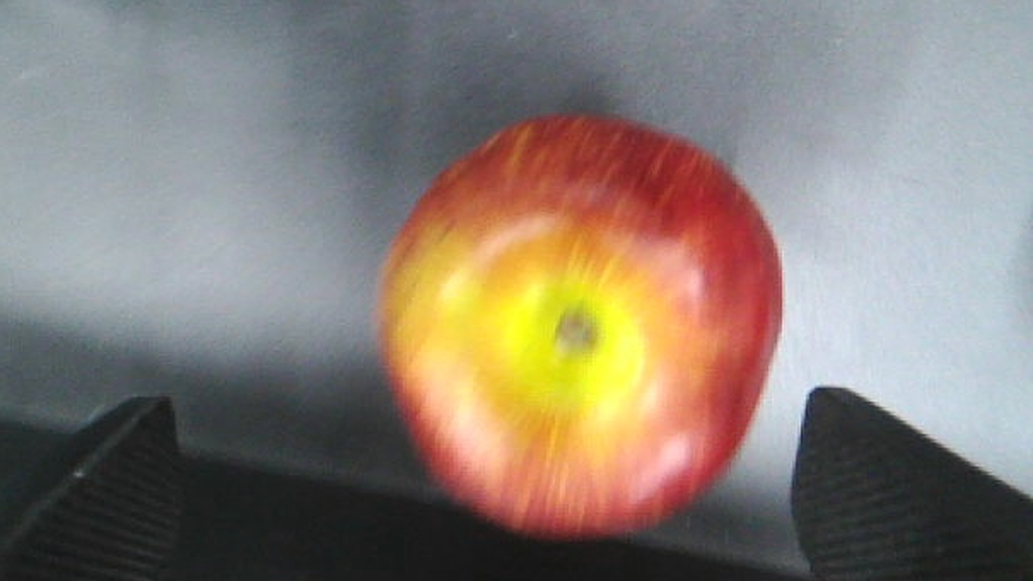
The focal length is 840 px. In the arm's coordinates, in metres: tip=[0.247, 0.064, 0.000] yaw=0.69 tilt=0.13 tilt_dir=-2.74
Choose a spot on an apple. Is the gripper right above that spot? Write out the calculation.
Apple: at (581, 327)
Where the gripper would land: (501, 396)
Error right in the image: about 0.012 m
Error up in the image: about 0.012 m
Image right, in the arm's axes = (cos(yaw), sin(yaw)) = (cos(0.69), sin(0.69)) = (0.771, 0.637)
Image up, in the arm's axes = (-sin(yaw), cos(yaw)) = (-0.637, 0.771)
Move = error right * image right + error up * image up = 0.012 * (0.771, 0.637) + 0.012 * (-0.637, 0.771) = (0.002, 0.017) m
Target = tip + move = (0.247, 0.064) + (0.002, 0.017) = (0.249, 0.081) m
Distance to move = sqrt(0.002^2 + 0.017^2) = 0.017 m
Lined up (within 0.02 m)? 0.017 < 0.02, so yes
